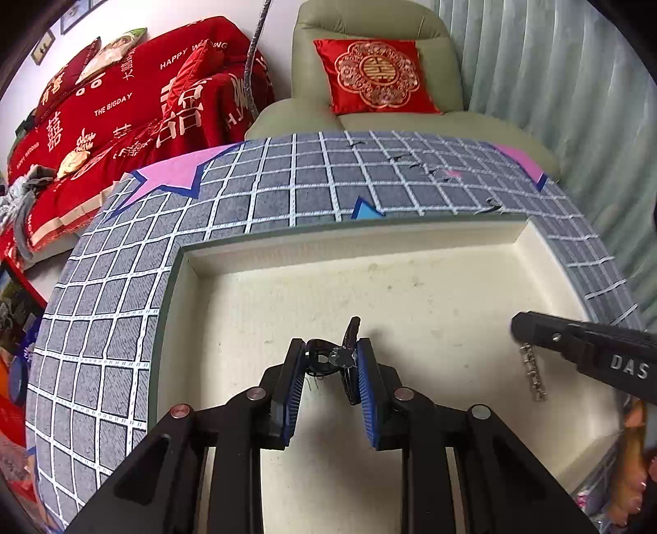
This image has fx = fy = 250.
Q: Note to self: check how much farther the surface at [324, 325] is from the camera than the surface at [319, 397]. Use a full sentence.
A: Along the viewing axis, the surface at [324, 325] lies beyond the surface at [319, 397] by 2.6 cm.
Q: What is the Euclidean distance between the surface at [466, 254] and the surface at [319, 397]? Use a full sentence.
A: The straight-line distance between the surface at [466, 254] and the surface at [319, 397] is 15.8 cm.
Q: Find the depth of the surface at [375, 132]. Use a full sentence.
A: From where the picture was taken, the surface at [375, 132] is about 34.2 cm away.
